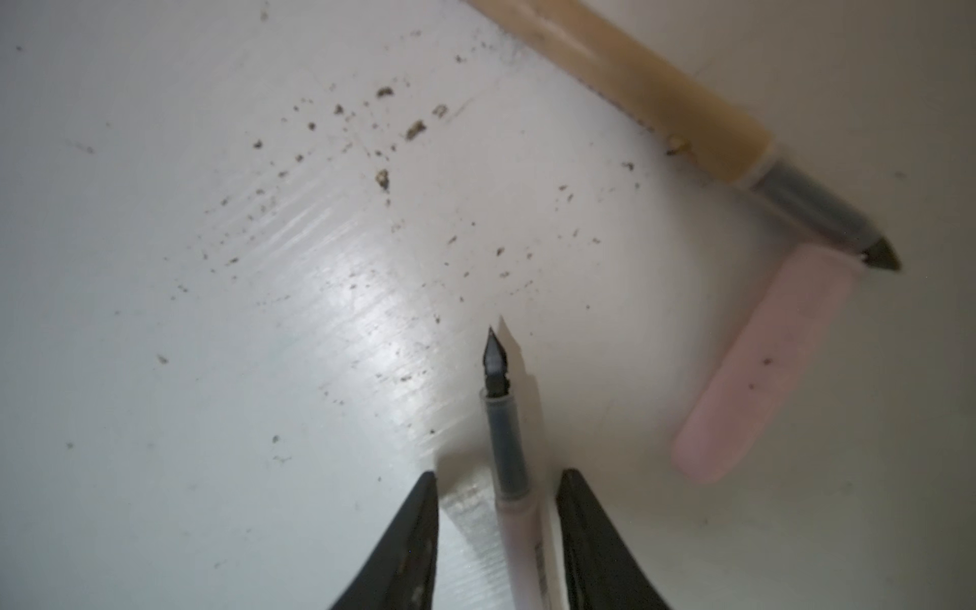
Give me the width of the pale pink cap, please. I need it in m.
0.019 m
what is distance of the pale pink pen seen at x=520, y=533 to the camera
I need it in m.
0.095 m
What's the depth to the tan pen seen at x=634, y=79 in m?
0.071 m
